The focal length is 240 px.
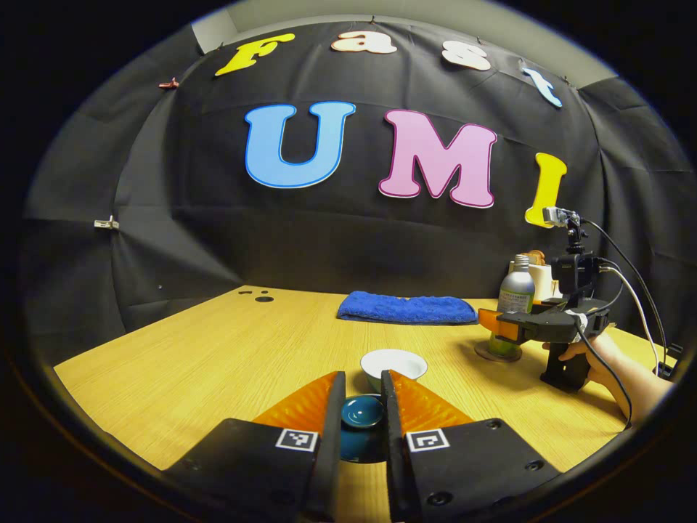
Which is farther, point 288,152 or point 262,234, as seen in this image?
point 262,234

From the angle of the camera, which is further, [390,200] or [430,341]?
[390,200]

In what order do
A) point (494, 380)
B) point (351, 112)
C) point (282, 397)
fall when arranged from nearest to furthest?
point (282, 397) → point (494, 380) → point (351, 112)

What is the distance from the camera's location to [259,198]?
618mm

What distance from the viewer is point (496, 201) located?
23.53 inches

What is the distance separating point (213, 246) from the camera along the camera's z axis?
66.0cm

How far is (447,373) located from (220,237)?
721 millimetres

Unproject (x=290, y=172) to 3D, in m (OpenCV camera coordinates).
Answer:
(-0.166, -0.283, 0.592)

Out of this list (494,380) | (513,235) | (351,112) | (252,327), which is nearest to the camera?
(494,380)

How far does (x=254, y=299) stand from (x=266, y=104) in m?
0.687

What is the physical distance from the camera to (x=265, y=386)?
0.778 feet

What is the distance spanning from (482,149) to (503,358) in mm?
660

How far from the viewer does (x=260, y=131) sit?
55.1cm

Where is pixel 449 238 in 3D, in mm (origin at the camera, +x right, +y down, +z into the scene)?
(304, -79, 642)

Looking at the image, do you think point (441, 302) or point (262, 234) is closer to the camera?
point (441, 302)

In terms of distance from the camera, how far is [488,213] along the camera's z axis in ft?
2.007

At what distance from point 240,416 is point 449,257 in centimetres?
67.7

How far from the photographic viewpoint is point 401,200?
61.8 centimetres

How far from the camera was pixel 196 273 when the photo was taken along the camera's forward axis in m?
0.662

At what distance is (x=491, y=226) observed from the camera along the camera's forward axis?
62.2cm

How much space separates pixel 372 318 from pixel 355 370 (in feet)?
0.744

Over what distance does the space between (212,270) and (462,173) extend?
0.873 metres

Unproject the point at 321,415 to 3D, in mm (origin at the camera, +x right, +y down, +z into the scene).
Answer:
(-14, 82, 86)
